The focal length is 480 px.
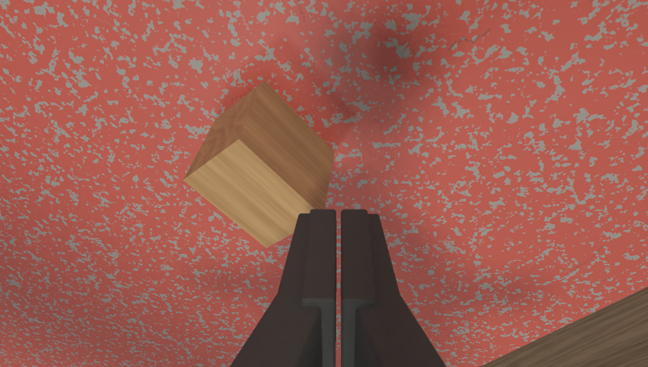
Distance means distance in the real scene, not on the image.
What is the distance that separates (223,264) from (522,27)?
14.9 centimetres

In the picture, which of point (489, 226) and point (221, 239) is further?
point (221, 239)

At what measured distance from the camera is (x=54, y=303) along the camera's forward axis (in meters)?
0.25

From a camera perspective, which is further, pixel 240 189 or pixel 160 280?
pixel 160 280

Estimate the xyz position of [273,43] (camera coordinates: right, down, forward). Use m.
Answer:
(-0.015, -0.041, 0.140)

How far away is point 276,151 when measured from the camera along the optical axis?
0.14 meters

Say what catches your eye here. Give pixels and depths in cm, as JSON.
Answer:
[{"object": "block", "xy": [262, 166], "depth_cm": 12.9}]

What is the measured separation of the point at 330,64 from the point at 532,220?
9.3 centimetres

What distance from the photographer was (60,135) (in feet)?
0.57

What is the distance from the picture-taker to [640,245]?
0.17m

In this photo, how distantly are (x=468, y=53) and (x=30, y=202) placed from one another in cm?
18.0

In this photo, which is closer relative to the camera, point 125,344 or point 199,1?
point 199,1

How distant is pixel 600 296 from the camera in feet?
0.64

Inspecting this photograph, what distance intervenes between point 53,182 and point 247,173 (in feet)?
0.34

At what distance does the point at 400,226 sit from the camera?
0.598ft

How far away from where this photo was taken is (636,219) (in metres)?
0.17

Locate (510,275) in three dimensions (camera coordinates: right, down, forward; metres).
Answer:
(0.075, 0.037, 0.193)

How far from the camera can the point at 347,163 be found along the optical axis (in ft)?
0.54
